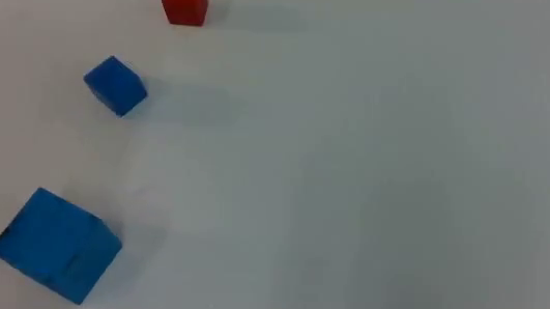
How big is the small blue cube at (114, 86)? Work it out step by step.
Actual size ≈ 3.4 cm
Endpoints: (98, 100), (133, 71)
Size in the image = √((133 - 98)² + (100 - 71)²) = 45 px
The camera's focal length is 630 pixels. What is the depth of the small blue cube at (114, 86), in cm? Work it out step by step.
Depth = focal length × actual size / size in the image = 630 × 3.4 / 45 = 47.6 cm
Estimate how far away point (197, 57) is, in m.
0.522
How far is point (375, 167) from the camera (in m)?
0.477
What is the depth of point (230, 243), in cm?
45.0
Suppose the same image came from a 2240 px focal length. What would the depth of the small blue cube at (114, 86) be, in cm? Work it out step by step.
Depth = focal length × actual size / size in the image = 2240 × 3.4 / 45 = 169.2 cm
